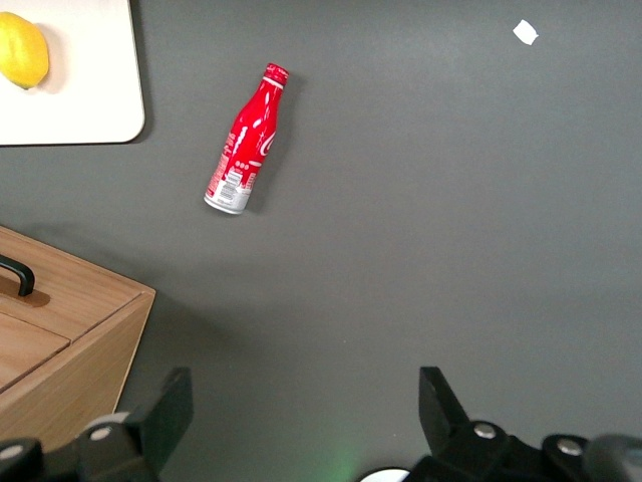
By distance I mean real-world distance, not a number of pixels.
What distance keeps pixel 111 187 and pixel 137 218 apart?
53 millimetres

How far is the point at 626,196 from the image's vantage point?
521 mm

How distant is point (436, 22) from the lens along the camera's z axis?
47.4cm

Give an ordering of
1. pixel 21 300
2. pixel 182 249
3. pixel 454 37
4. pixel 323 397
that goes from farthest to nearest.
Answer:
pixel 323 397 > pixel 182 249 > pixel 454 37 > pixel 21 300

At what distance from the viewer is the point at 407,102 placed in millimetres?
497

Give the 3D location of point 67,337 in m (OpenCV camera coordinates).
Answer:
(-0.272, 0.102, 0.404)

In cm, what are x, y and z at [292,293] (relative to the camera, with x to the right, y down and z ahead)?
(-4.8, 7.5, 55.8)

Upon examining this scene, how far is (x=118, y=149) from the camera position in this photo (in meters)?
0.51

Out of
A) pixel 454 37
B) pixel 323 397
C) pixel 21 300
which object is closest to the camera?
pixel 21 300

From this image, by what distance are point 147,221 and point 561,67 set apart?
1.902 ft

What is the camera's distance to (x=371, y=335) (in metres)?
0.57

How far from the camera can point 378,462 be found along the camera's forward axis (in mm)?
624

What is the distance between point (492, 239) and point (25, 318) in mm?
570

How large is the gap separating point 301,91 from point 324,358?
38.0 cm

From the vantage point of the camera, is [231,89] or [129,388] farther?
[129,388]

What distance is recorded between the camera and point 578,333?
0.57 m

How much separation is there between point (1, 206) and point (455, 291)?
0.65 meters

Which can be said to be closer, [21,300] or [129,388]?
[21,300]

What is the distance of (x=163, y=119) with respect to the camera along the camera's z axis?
0.51 meters

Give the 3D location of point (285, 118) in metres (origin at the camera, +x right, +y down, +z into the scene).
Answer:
(-0.052, -0.160, 0.504)

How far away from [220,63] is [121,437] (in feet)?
1.60

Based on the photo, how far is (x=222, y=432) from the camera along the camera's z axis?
61.4 centimetres

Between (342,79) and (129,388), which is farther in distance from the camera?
(129,388)
